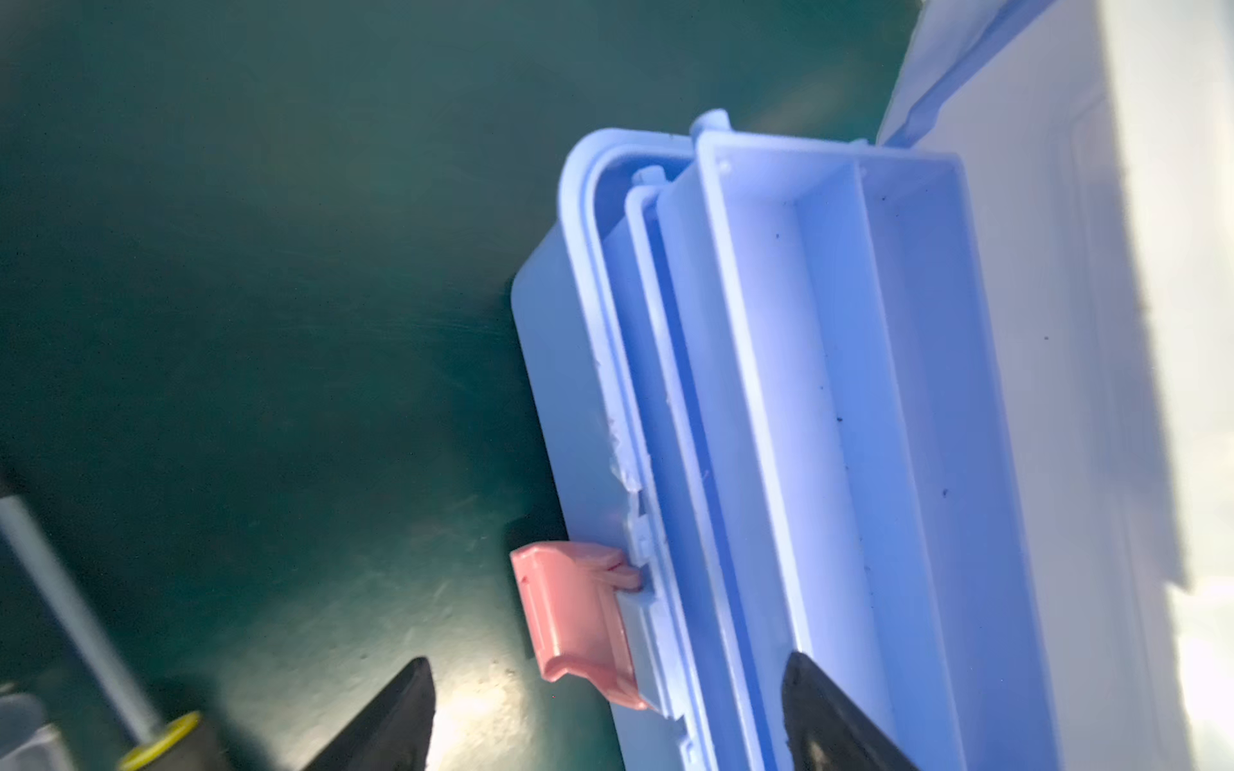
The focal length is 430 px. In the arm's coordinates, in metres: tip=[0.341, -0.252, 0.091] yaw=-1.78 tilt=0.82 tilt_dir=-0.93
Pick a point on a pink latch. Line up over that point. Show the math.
Pink latch: pixel (574, 613)
Where the gripper would land: (479, 581)
Error right in the image ~ 0.018 m
Error up in the image ~ -0.005 m
Image right, in the arm's axes = (cos(yaw), sin(yaw)) = (cos(-1.78), sin(-1.78)) = (-0.208, -0.978)
Image up, in the arm's axes = (-sin(yaw), cos(yaw)) = (0.978, -0.208)
Move = error right * image right + error up * image up = 0.018 * (-0.208, -0.978) + (-0.005) * (0.978, -0.208) = (-0.009, -0.017) m
Goal = tip + move = (0.341, -0.252) + (-0.009, -0.017) = (0.332, -0.269) m
Distance to move = sqrt((-0.009)**2 + (-0.017)**2) = 0.019 m
Lined up to begin with (within 0.02 m)? 0.019 < 0.02, so yes
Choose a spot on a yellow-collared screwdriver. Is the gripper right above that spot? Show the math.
Yellow-collared screwdriver: pixel (160, 734)
Where the gripper would land: (479, 581)
Error right in the image ~ -0.082 m
Error up in the image ~ -0.024 m
Image right, in the arm's axes = (cos(yaw), sin(yaw)) = (cos(-1.78), sin(-1.78)) = (-0.208, -0.978)
Image up, in the arm's axes = (-sin(yaw), cos(yaw)) = (0.978, -0.208)
Move = error right * image right + error up * image up = -0.082 * (-0.208, -0.978) + (-0.024) * (0.978, -0.208) = (-0.006, 0.085) m
Goal = tip + move = (0.341, -0.252) + (-0.006, 0.085) = (0.335, -0.167) m
Distance to move = sqrt((-0.006)**2 + 0.085**2) = 0.085 m
Lined up (within 0.02 m)? 0.085 >= 0.02, so no
